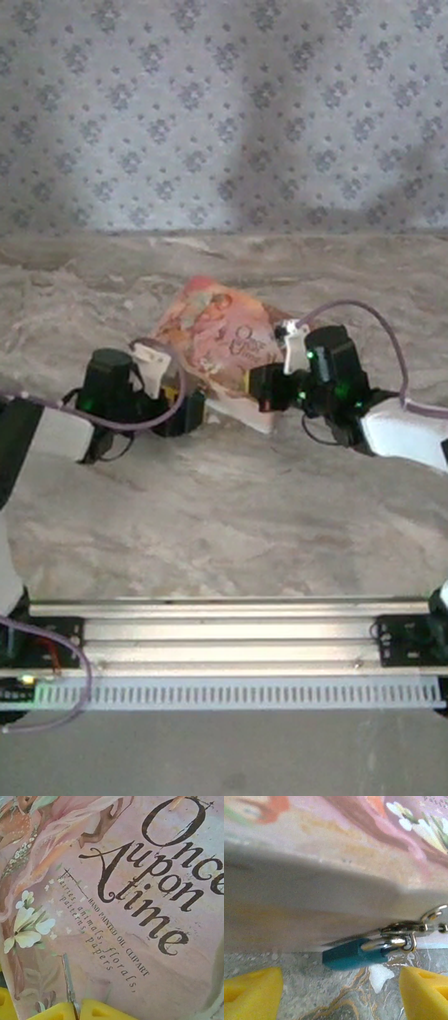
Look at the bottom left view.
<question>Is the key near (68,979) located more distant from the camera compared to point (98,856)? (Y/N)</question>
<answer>N</answer>
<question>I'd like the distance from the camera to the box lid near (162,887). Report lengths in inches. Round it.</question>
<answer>That's 4in.</answer>
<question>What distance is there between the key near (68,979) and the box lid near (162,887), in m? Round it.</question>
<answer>Straight line: 0.05m.</answer>
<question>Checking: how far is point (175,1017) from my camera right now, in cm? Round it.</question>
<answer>The camera is 9cm from point (175,1017).</answer>
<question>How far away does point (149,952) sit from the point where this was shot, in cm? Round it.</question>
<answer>Close to 10cm.</answer>
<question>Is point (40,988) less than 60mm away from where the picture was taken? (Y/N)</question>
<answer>N</answer>
